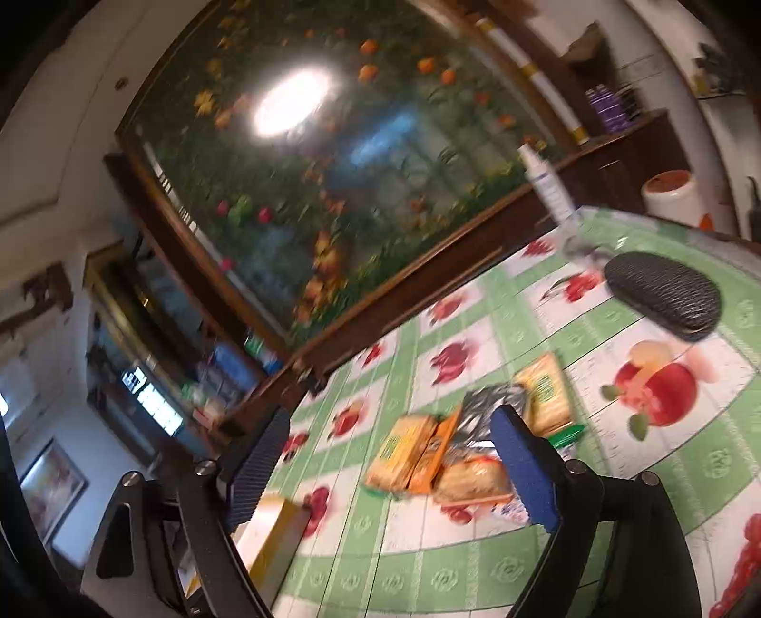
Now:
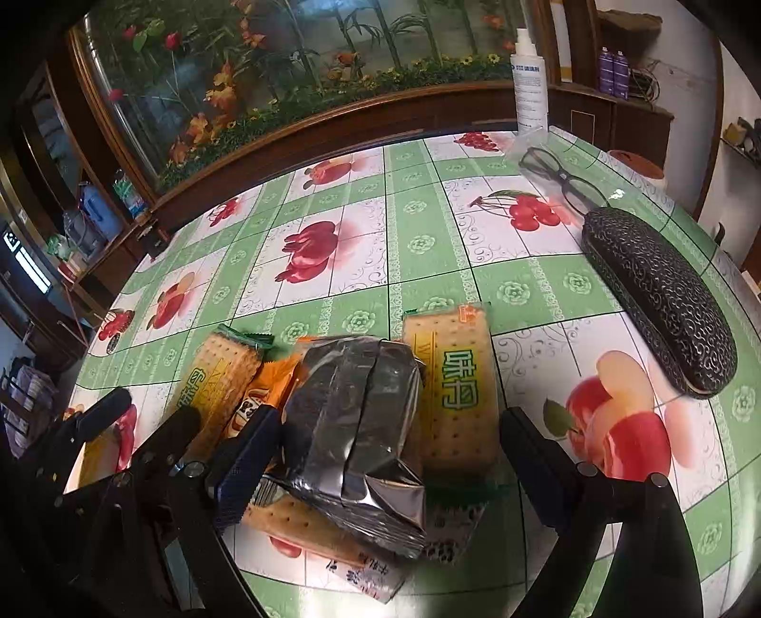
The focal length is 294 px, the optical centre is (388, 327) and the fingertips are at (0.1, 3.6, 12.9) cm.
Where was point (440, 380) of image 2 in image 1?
[535, 392]
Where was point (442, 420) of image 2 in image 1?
[539, 409]
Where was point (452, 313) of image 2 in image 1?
[538, 360]
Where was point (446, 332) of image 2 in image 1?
[536, 371]
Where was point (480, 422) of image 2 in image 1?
[559, 402]
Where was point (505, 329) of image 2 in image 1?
[571, 361]
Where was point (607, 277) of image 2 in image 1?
[628, 301]
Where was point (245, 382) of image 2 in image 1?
[428, 436]
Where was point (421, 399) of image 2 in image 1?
[526, 403]
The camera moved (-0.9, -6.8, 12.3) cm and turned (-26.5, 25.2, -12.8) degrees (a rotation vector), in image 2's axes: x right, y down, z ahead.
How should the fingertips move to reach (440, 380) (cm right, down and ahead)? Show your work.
Same point in image 1: (535, 392)
Lens distortion: too large to triangulate
Depth by eye ~ 13.2 cm
Right of the camera = (x - centre x) * depth / focal length = (440 - 388) * 13.2 / 294 = 2.3 cm
Down from the camera = (y - centre y) * depth / focal length = (380 - 327) * 13.2 / 294 = 2.4 cm
Offset = (right, down, depth) - fingertips = (2.3, 2.4, 13.2) - (0.1, 3.6, 12.9) = (2.2, -1.2, 0.3) cm
Between the fingers? maybe
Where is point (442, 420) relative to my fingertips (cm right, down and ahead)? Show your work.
Same point in image 1: (539, 409)
Lens distortion: too large to triangulate
Depth by eye ~ 12.1 cm
Right of the camera ~ 2.3 cm
Down from the camera ~ 4.0 cm
Offset = (right, down, depth) - fingertips = (2.3, 4.0, 12.1) - (0.1, 3.6, 12.9) = (2.2, 0.4, -0.8) cm
Between the fingers? maybe
